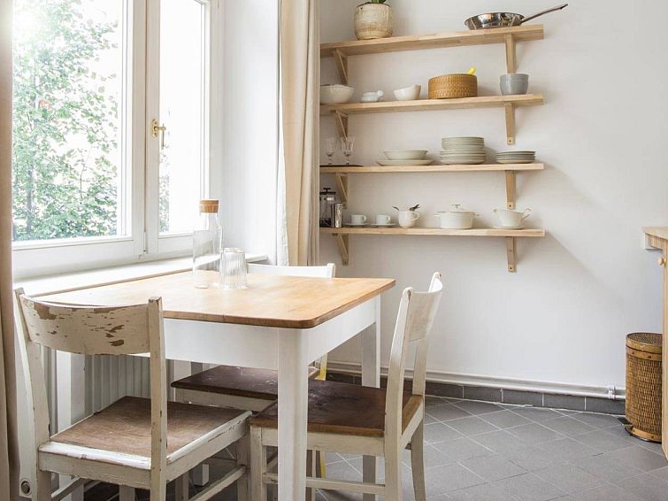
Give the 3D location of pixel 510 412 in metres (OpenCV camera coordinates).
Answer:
(0.90, 0.83, 3.34)

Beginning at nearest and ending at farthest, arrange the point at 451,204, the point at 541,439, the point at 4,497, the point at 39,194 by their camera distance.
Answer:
the point at 4,497
the point at 39,194
the point at 541,439
the point at 451,204

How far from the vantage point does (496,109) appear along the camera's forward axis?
343cm

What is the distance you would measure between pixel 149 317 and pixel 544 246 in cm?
259

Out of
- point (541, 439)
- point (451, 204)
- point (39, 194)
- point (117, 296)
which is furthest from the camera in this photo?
point (451, 204)

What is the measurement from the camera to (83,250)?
7.43ft

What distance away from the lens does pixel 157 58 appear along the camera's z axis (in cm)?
267

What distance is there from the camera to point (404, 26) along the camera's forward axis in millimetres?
3567

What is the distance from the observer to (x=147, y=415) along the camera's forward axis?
1.69m

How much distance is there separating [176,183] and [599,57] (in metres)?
2.23

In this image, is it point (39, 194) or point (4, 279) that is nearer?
point (4, 279)

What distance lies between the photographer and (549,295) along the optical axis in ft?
11.3

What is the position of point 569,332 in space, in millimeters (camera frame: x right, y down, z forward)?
(1231, 426, 3410)

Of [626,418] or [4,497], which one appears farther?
[626,418]

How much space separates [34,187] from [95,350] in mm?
979

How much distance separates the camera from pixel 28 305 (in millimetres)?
1379

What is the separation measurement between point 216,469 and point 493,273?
1.81 metres

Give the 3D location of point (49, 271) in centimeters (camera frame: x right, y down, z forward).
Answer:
(-96, 7, 210)

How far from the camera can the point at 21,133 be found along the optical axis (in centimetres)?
202

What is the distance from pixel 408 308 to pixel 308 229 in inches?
67.2

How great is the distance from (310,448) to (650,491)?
4.82ft

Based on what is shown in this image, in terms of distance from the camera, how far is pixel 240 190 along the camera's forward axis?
333 centimetres
